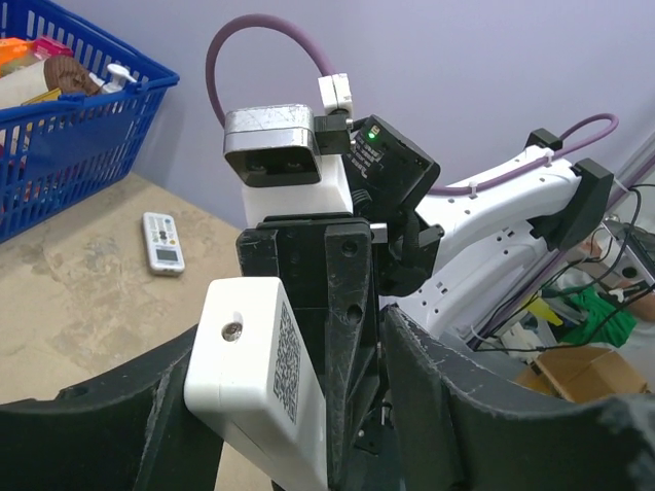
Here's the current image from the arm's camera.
The vector from the surface at x=154, y=304 to the surface at x=469, y=24 has a length of 617 millimetres.
The vector from the surface at x=42, y=437 to the surface at x=532, y=136 has a length of 482 millimetres.
The vector from the surface at x=3, y=265 to the surface at x=21, y=155 has a length of 141 millimetres.
Checking the surface at x=3, y=265 against the surface at x=469, y=24, the farther from the camera turns out to be the surface at x=469, y=24.
Ranking the surface at x=532, y=136 and the surface at x=154, y=304 by depth, the farther comes out as the surface at x=154, y=304.
Of the surface at x=42, y=437 and the surface at x=117, y=389, nearest the camera position is the surface at x=42, y=437.
As far as I can tell, the surface at x=21, y=155 is 437 millimetres from the camera.
